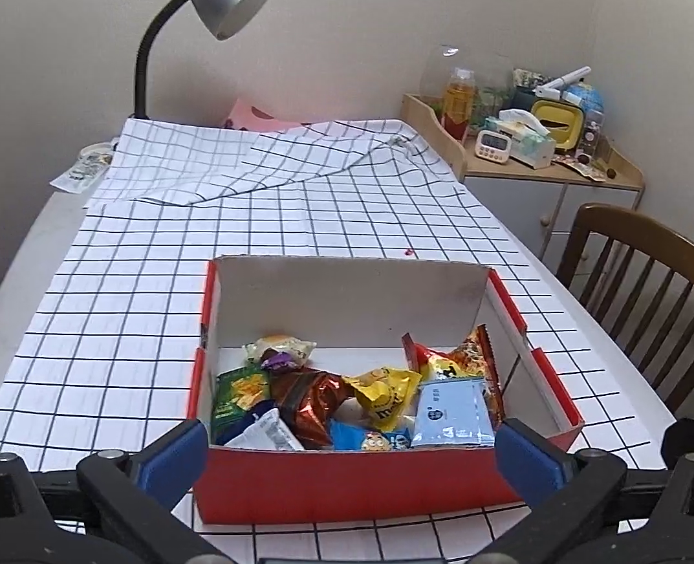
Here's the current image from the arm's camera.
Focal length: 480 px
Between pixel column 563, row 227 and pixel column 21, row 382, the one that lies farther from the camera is pixel column 563, row 227.
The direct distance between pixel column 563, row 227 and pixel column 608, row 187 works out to 6.5 inches.
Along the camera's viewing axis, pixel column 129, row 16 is 34.4 inches out.
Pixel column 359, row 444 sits 14.4 inches from the camera.
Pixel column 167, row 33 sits 36.7 inches from the camera.
